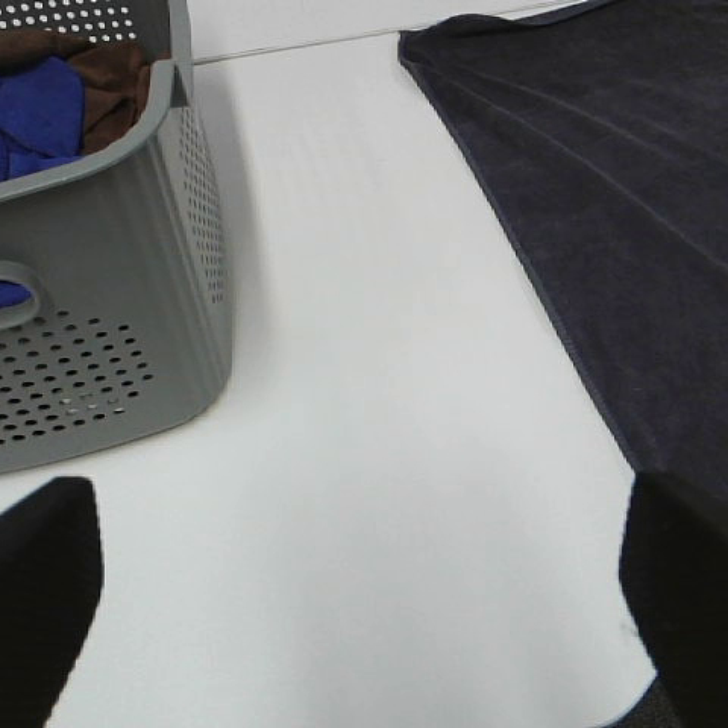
From the jaws, how far left or right is the grey basket at pixel <106, 302>? Answer in centimetres.
Answer: Left by 11.1 cm
